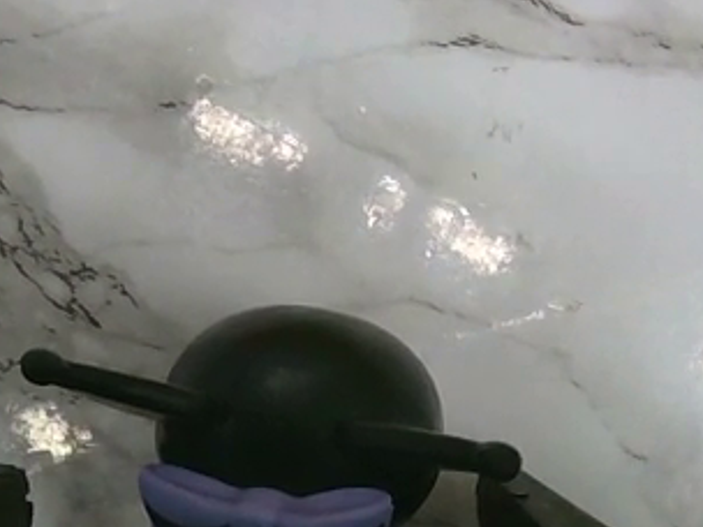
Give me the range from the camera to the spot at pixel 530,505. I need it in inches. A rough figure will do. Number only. 5
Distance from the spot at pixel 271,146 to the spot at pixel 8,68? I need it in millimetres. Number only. 54
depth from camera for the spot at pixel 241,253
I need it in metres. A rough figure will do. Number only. 0.16
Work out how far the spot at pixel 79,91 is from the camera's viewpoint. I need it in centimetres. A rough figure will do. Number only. 17
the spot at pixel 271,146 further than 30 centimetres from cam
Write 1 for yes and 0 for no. 0
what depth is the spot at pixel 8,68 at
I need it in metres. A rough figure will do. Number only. 0.17
